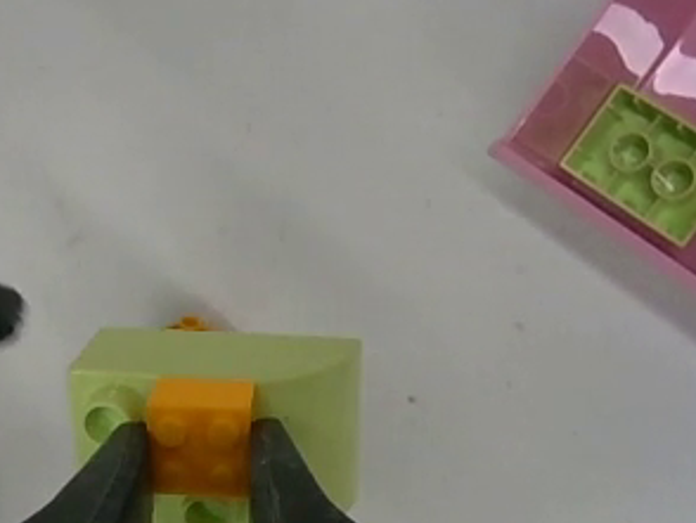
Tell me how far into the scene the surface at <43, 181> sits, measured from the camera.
45.1 cm

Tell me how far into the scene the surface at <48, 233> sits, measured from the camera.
44.6 cm

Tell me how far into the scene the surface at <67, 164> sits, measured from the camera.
44.4 cm

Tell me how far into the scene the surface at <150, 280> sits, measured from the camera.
41.6 cm

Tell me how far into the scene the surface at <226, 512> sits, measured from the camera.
15.2 cm

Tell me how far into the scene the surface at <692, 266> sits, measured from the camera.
31.4 cm

